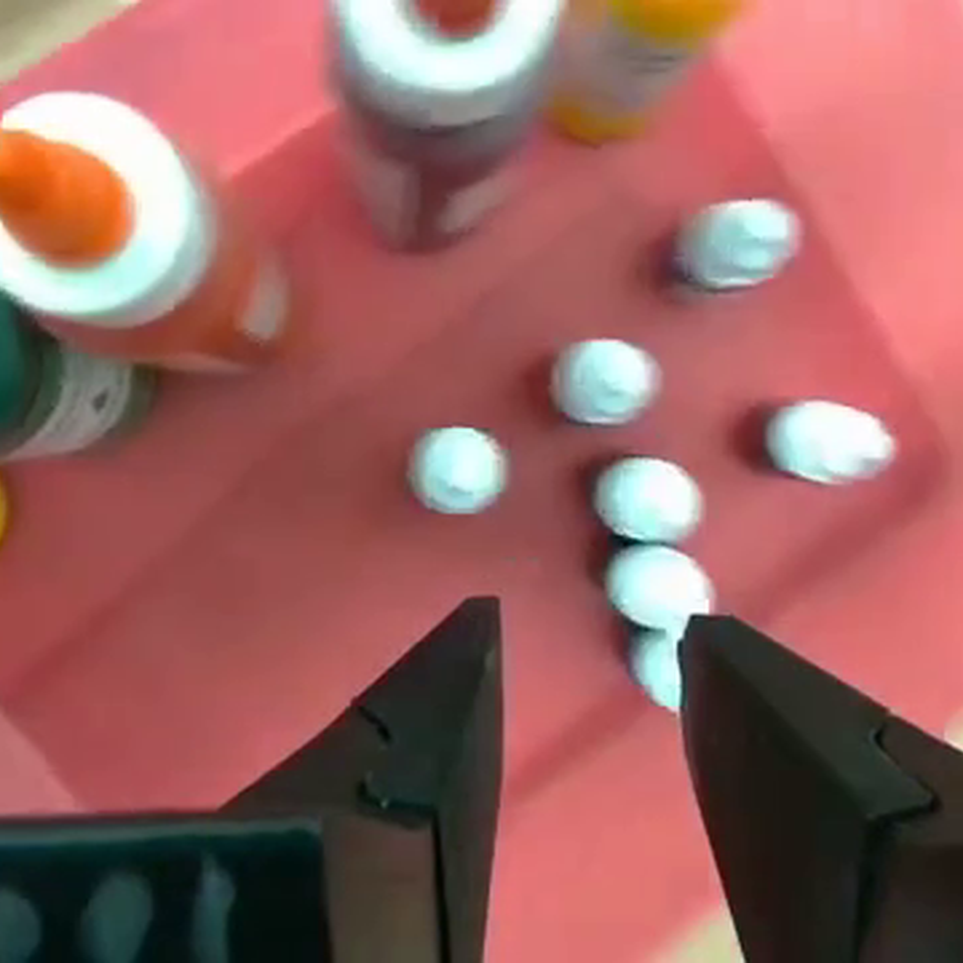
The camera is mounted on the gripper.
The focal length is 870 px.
distance from camera to the bottle seen at (116, 244)? In inches, please. Round it. 4 in
Does reaching the bottle seen at (116, 244) mean moving the hand left or right? Left
